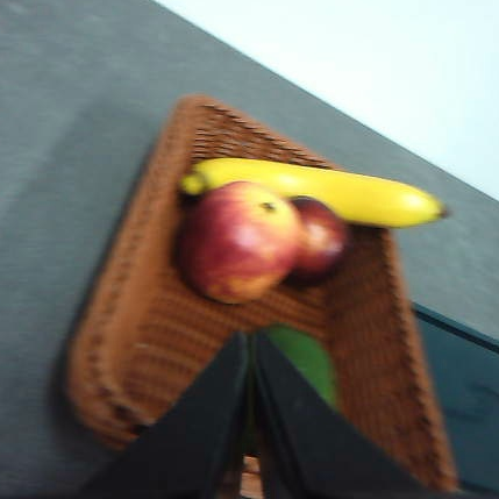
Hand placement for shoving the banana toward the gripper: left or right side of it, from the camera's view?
right

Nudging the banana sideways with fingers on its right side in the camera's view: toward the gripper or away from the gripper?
toward the gripper

